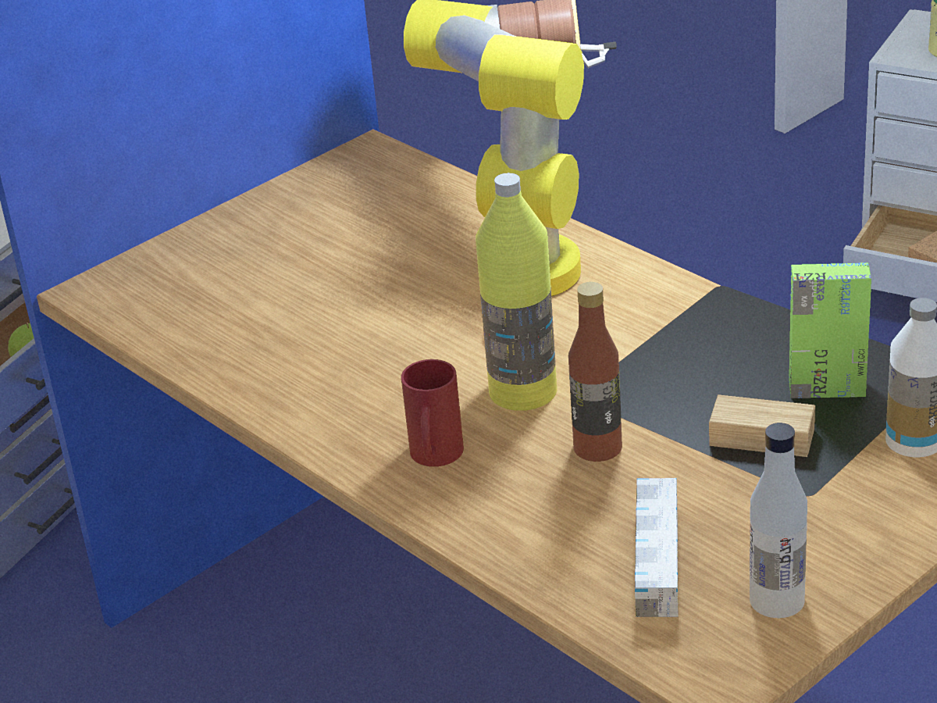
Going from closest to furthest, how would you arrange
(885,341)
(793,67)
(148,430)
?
(148,430) → (885,341) → (793,67)

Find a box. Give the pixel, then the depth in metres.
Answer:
(656,548), 2.125 metres

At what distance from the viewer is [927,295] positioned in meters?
3.51

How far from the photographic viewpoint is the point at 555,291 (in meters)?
2.64

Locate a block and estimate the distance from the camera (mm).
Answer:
[752,420], 2312 mm

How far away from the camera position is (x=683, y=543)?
7.199 feet

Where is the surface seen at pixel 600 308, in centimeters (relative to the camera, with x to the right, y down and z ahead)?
(15.4, -5.0, 223.1)

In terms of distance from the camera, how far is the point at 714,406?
2.34m

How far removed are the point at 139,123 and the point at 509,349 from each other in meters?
0.73

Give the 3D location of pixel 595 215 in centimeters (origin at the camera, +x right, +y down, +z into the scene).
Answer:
(27.0, -29.0, 407.0)

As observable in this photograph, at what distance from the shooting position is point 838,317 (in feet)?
7.66

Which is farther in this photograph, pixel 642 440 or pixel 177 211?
pixel 177 211

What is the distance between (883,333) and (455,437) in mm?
1523

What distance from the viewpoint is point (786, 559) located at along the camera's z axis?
6.671ft

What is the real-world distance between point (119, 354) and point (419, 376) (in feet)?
1.66

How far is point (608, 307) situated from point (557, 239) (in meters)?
0.12

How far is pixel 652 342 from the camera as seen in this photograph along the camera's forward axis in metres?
2.53

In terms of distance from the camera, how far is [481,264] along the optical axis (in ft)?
7.66

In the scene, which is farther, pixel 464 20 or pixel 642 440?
pixel 464 20
